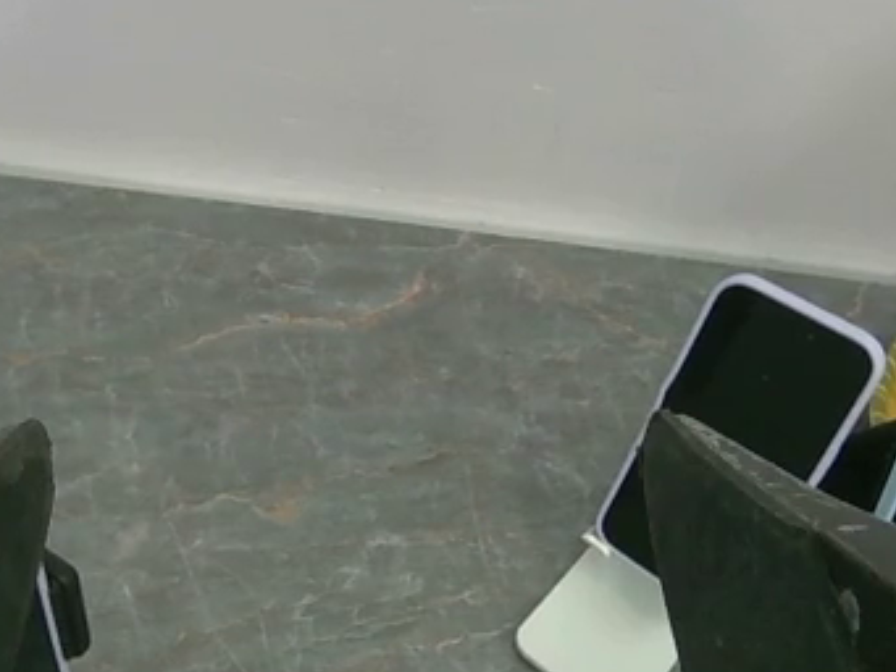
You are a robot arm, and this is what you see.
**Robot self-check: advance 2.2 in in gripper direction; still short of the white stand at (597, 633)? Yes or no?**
yes

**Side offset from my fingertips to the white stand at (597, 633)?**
Close to 11.7 cm right.

